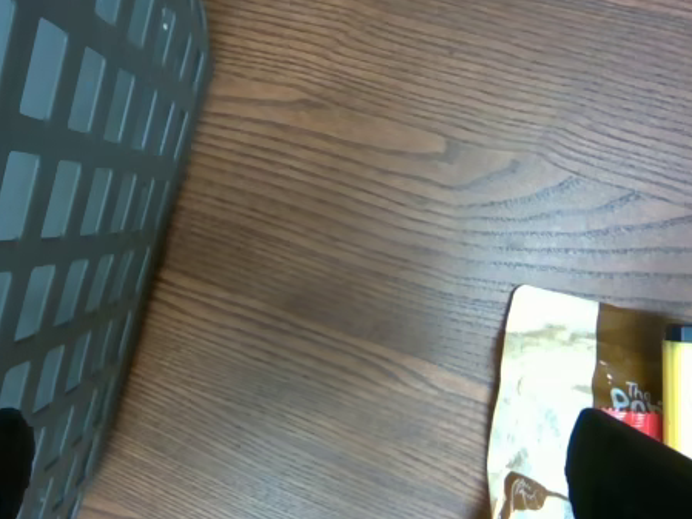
Prompt: Determine the distance from the surface at (543, 33) to the surface at (555, 205). I need it in millimetres. A rough figure will do. Just the number.
Response: 93

Prompt: Check: the surface at (581, 334) nearer than 100 millimeters to camera? (yes/no)
Response: No.

Prompt: Find the distance between the surface at (543, 33) and the camera. I need it in millimetres. A rough figure will do. Just the number.
Response: 280

Prompt: Guess how far the surface at (564, 182) is from the lens. I need it in millimetres. A rough figure will do. Just the number.
Response: 284

Prompt: The surface at (276, 504) is how far from the camera in millimetres? A rough figure will do. Just the number.
Response: 307

Prompt: Not the pixel distance, the real one: how far is the surface at (230, 10) from the surface at (524, 85) in millimetres? A rough figure will do. Just the number.
Response: 174

